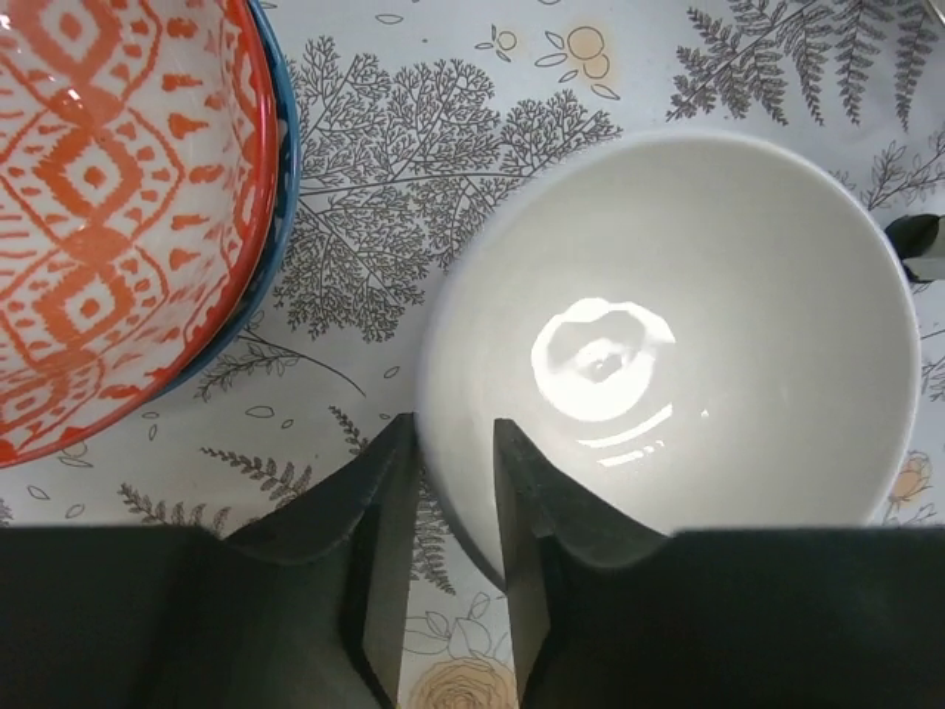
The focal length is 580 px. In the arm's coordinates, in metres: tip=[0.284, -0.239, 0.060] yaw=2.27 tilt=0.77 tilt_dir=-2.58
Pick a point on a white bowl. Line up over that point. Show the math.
White bowl: pixel (684, 309)
Going straight down, the gripper lands at: (455, 429)
Gap right in the picture: about 0.069 m
Gap up in the picture: about 0.031 m
Picture right, in the arm's axes = (cos(yaw), sin(yaw)) = (cos(2.27), sin(2.27)) = (-0.644, 0.765)
Picture up, in the arm's axes = (-sin(yaw), cos(yaw)) = (-0.765, -0.644)
Move = gap right * picture right + gap up * picture up = 0.069 * (-0.644, 0.765) + 0.031 * (-0.765, -0.644) = (-0.068, 0.033) m
Goal = tip + move = (0.284, -0.239) + (-0.068, 0.033) = (0.216, -0.206) m
Distance to move = sqrt((-0.068)^2 + 0.033^2) = 0.076 m
Lined up already (within 0.02 m)? 0.076 >= 0.02, so no
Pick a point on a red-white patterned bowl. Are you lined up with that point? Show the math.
Red-white patterned bowl: pixel (139, 110)
Going straight down, the gripper lands at: (455, 429)
Gap right in the picture: about -0.072 m
Gap up in the picture: about 0.075 m
Picture right, in the arm's axes = (cos(yaw), sin(yaw)) = (cos(2.27), sin(2.27)) = (-0.644, 0.765)
Picture up, in the arm's axes = (-sin(yaw), cos(yaw)) = (-0.765, -0.644)
Move = gap right * picture right + gap up * picture up = -0.072 * (-0.644, 0.765) + 0.075 * (-0.765, -0.644) = (-0.011, -0.103) m
Goal = tip + move = (0.284, -0.239) + (-0.011, -0.103) = (0.273, -0.342) m
Distance to move = sqrt((-0.011)^2 + (-0.103)^2) = 0.104 m
Lined up (within 0.02 m)? 0.104 >= 0.02, so no
